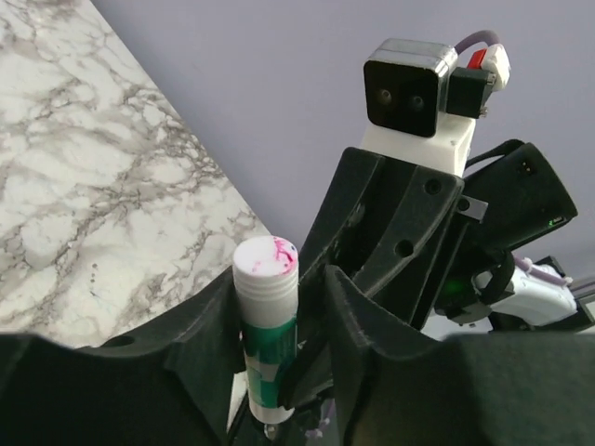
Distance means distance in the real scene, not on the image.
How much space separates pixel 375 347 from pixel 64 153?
54.1cm

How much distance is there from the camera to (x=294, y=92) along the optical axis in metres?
0.694

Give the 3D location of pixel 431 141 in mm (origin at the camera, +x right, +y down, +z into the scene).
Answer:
(70, -46, 194)

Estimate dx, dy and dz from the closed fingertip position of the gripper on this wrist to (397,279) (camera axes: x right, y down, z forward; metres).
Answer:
(0.055, 0.007, 0.033)

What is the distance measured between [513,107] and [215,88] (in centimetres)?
55.1

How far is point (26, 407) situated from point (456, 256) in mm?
294

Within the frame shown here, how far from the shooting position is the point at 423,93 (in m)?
0.179

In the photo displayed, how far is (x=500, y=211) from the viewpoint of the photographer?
0.758 ft

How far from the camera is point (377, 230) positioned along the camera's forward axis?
19.2cm

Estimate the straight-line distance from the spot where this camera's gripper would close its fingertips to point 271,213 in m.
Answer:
0.677

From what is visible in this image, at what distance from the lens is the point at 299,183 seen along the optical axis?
0.773m

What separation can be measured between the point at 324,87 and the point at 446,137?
1.739 feet

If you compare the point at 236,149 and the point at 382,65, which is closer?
the point at 382,65

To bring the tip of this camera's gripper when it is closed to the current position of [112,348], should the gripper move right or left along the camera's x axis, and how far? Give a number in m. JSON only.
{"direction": "left", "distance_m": 0.028}

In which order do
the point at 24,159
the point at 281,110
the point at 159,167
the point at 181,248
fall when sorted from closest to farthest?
1. the point at 24,159
2. the point at 181,248
3. the point at 159,167
4. the point at 281,110

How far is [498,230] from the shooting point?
0.236 meters

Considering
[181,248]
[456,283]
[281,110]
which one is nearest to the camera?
[456,283]

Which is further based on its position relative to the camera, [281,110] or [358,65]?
[281,110]

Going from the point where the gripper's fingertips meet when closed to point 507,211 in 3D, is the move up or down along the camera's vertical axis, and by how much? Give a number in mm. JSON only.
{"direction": "up", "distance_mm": 29}

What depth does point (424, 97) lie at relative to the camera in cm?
18.0

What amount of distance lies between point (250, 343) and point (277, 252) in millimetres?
37

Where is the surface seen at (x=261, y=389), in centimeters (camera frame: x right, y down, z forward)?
(-1.5, 6.2, 13.8)

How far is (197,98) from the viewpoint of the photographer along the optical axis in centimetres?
74.9

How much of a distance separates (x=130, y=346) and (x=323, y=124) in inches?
26.77

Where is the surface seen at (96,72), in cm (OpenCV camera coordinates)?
(-34.0, -25.9, 59.9)

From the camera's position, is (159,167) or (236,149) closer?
(159,167)

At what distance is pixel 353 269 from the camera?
198 mm
